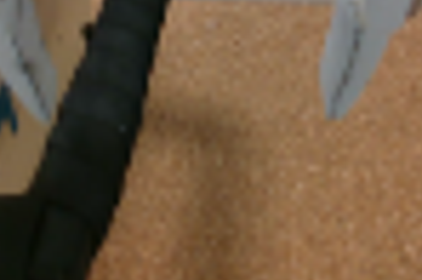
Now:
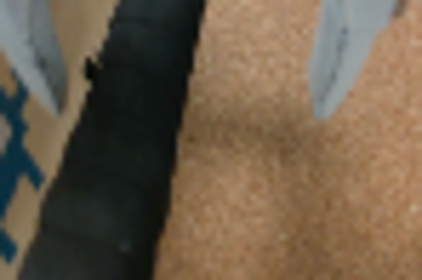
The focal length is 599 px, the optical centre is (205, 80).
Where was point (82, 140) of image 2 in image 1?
[90, 66]
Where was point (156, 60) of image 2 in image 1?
[140, 25]
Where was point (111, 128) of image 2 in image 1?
[110, 61]
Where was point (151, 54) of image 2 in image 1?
[136, 21]
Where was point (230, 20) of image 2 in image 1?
[166, 36]
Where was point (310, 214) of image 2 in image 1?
[221, 187]
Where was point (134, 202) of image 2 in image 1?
[126, 105]
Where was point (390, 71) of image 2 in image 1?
[291, 88]
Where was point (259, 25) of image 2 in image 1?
[190, 43]
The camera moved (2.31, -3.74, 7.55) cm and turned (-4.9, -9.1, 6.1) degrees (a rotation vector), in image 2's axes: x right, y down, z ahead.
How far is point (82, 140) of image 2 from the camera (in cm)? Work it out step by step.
In image 1: (90, 66)
Lens distortion: small
Without the rotation = (90, 66) rotated by (4.9, 9.1, -6.1) degrees = (183, 22)
Disparity in y = 22 − 140 = -118 px
Pixels from centre = 22 − 80 = -58 px
Depth = (focal length × move down − pixels from centre × move ahead) / disparity = (599 × (-3.74) − (-58) × 7.55) / (-118) = (-2240.26 − (-437.9)) / (-118) = -1802.36 / (-118) = 15.3 cm
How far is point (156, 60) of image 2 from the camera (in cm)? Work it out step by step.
In image 1: (140, 25)
Lens distortion: small
Without the rotation = (140, 25) rotated by (4.9, 9.1, -6.1) degrees = (227, -25)
Disparity in y = -25 − 60 = -85 px
Pixels from centre = -25 − 80 = -105 px
Depth = (focal length × move down − pixels from centre × move ahead) / disparity = (599 × (-3.74) − (-105) × 7.55) / (-85) = (-2240.26 − (-792.75)) / (-85) = -1447.51 / (-85) = 17.0 cm
